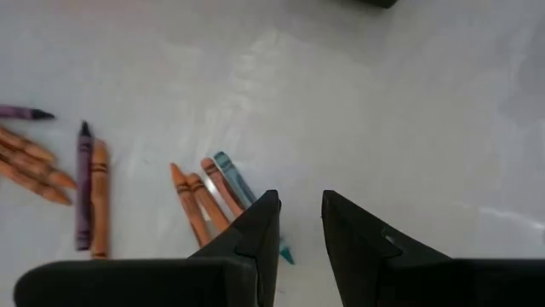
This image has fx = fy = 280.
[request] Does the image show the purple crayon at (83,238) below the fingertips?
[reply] Yes.
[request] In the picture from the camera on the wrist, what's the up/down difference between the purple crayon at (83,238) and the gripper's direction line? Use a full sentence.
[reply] The vertical component of the purple crayon at (83,238)'s offset from the gripper axis, in the wrist image, is 5.6 cm down.
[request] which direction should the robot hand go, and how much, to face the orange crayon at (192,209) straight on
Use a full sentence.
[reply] To aim the arm at the orange crayon at (192,209), jog it 6.6 cm to the left and 4.1 cm down.
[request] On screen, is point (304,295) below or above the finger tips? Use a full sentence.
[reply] Point (304,295) appears below the finger tips in the photo.
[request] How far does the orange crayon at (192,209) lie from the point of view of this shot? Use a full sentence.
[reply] The estimated depth of the orange crayon at (192,209) from the camera is 18.5 cm.
